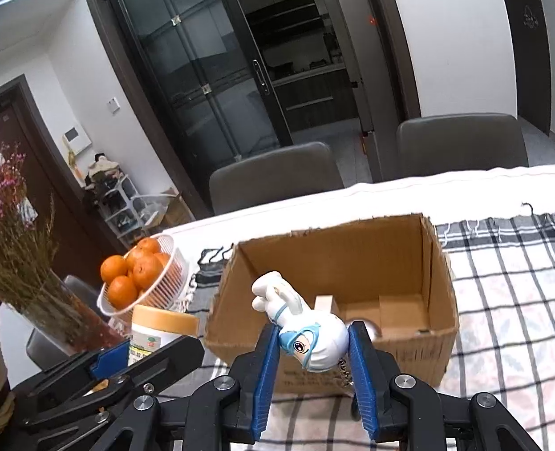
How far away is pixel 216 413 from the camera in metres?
0.06

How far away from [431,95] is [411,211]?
1.00m

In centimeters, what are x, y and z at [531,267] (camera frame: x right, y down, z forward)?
(39.2, 5.1, 28.7)

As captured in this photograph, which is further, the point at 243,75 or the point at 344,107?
the point at 344,107

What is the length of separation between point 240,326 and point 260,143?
4.780ft

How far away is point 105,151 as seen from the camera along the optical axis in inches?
66.38

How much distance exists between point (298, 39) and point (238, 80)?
7.201 ft

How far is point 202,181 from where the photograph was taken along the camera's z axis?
1.89m

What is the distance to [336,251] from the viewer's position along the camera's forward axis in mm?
323

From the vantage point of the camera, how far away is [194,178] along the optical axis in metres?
1.88

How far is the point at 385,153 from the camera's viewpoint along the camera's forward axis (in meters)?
1.61

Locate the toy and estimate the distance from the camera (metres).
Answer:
(304, 332), 0.102 metres

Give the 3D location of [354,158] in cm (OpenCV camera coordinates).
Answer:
(66.2, -60.7, 232.6)

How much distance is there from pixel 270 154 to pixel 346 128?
261.1 cm

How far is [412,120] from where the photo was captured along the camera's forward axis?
0.60 metres

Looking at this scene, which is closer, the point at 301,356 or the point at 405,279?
the point at 301,356

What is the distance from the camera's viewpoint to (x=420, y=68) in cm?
103.2

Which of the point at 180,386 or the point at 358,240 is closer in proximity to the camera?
the point at 358,240
